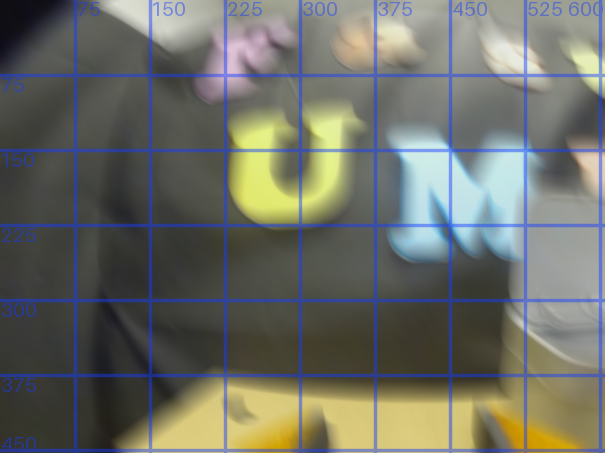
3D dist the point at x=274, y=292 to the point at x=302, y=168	0.40 m
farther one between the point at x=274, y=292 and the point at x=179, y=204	the point at x=179, y=204
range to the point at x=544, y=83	0.74 m
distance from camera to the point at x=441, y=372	0.70 m
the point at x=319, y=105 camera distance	0.92 m
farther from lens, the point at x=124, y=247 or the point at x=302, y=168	the point at x=124, y=247
